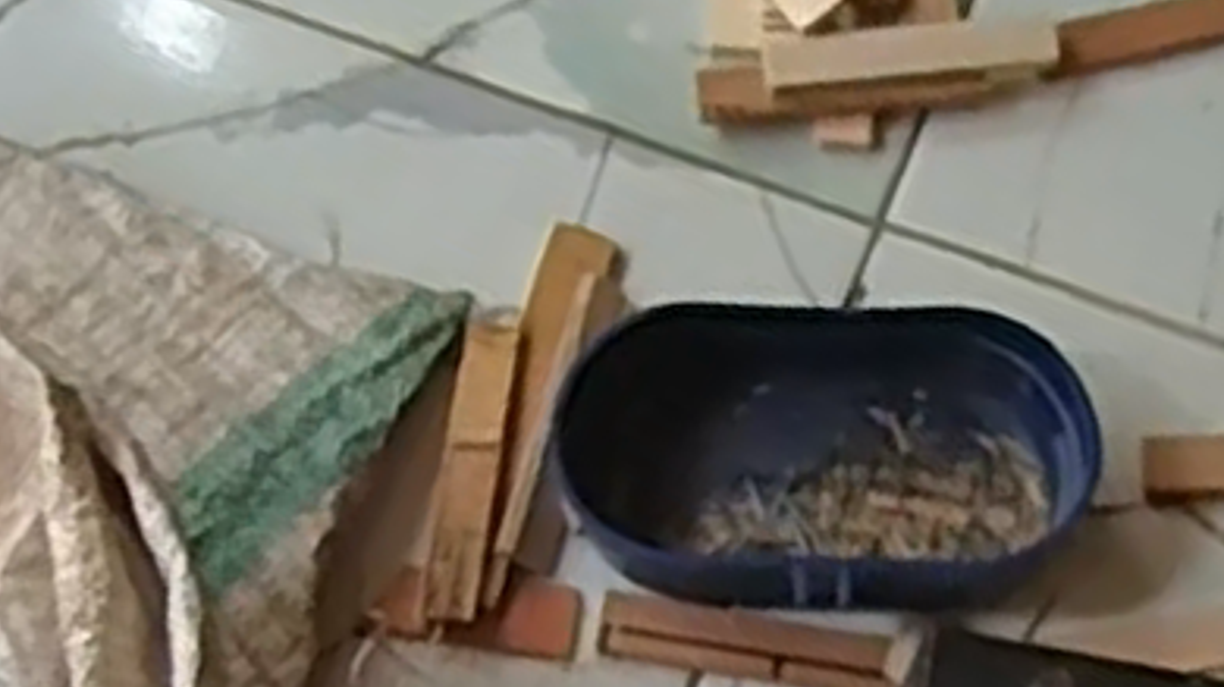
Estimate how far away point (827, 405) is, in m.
0.574
